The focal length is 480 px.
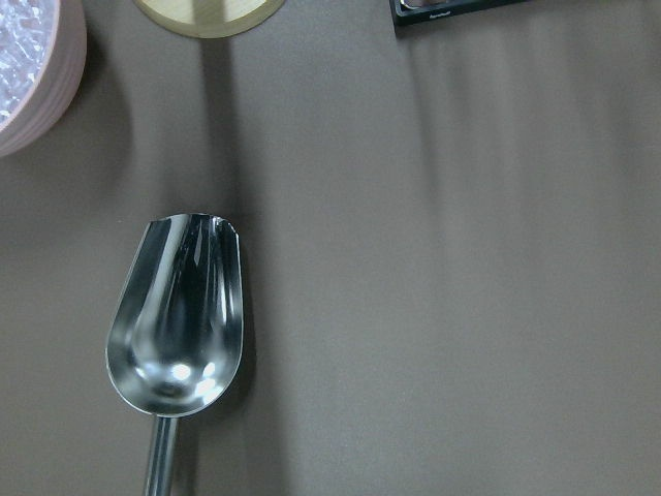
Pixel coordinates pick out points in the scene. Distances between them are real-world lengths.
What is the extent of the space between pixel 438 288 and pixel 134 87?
0.286m

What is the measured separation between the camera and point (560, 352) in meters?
0.366

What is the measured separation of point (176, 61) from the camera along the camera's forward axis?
0.375 metres

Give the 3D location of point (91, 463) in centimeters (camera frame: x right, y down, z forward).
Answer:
(-19.2, 17.3, 38.0)

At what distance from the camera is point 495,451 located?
0.368 metres

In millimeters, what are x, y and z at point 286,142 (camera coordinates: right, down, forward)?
(-35, -81, 372)

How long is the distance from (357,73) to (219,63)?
0.356 ft

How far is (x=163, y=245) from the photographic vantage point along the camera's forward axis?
1.148 feet

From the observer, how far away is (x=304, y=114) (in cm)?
37.2

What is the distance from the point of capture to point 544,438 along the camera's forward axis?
36.7 centimetres

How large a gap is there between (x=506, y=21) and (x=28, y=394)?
0.477m

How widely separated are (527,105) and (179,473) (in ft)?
1.294

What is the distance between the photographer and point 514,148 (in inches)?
14.40

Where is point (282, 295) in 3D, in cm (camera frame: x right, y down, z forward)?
(-3.9, 3.8, 37.4)

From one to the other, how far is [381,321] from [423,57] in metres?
0.207

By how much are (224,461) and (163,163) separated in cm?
23.9

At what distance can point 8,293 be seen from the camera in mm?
382

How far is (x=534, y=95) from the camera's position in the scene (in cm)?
36.5
